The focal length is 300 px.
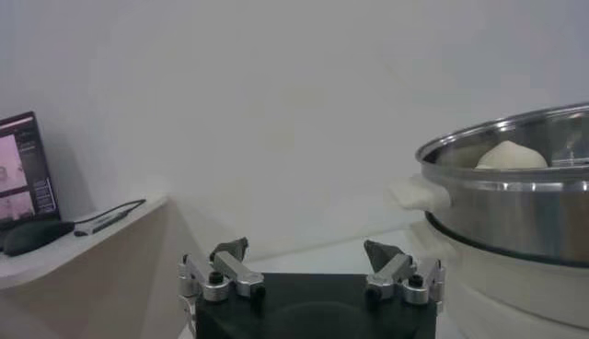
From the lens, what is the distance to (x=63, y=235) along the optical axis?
0.535 m

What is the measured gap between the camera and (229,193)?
714 mm

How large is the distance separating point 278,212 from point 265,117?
0.220 metres

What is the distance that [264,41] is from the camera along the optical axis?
64.3 centimetres

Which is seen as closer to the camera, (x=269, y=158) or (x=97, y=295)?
(x=269, y=158)

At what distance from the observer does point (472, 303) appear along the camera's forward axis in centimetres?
31.4

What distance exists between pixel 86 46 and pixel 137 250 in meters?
0.499

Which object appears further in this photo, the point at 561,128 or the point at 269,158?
the point at 269,158

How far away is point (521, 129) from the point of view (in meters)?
0.411

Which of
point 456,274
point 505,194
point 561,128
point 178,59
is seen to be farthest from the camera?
point 178,59

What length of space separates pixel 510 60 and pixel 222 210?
2.265 ft

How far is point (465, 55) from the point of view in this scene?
60.4 cm

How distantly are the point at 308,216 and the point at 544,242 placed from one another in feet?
1.667

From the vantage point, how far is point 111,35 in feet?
2.216

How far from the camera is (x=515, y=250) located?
0.241 m

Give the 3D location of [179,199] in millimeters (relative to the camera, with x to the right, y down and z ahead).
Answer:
(-281, 69, 730)

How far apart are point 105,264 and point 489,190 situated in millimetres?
884

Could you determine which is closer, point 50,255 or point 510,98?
point 50,255

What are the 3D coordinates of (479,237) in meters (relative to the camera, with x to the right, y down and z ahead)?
(0.163, 0.059, 0.268)

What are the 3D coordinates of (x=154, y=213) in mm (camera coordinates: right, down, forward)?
(-350, 105, 743)

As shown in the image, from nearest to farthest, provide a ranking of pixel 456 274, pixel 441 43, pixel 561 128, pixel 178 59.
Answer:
pixel 456 274 < pixel 561 128 < pixel 441 43 < pixel 178 59

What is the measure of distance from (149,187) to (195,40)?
0.361 m

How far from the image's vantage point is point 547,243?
222 mm
